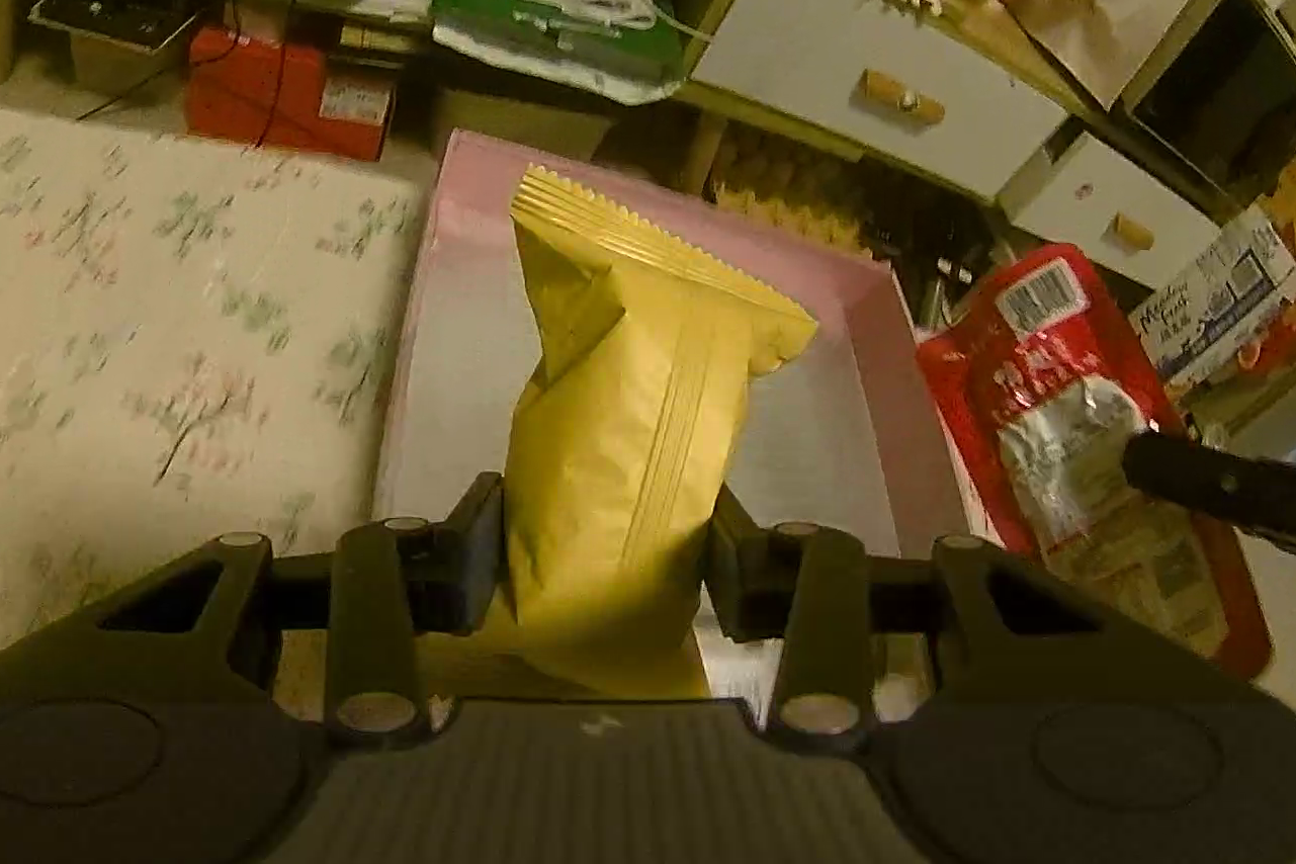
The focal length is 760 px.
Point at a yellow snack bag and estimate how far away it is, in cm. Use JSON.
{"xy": [653, 333], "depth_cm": 13.7}
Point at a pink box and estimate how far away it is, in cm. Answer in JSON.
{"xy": [844, 442], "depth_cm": 37.2}
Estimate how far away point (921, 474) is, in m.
0.344
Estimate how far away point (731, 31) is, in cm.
71.4
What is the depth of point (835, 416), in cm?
38.1
